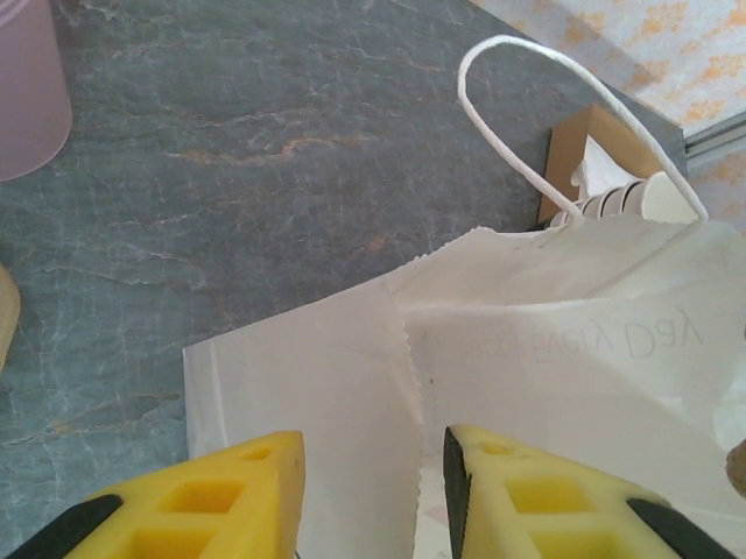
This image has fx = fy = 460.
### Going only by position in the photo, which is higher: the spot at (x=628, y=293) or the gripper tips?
The spot at (x=628, y=293).

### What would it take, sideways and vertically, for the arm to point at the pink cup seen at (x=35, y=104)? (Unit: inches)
7.3 inches to the left, 2.0 inches up.

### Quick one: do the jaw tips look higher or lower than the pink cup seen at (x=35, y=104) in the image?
Lower.

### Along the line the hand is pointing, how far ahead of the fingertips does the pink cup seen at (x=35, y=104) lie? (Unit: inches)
About 7.7 inches.

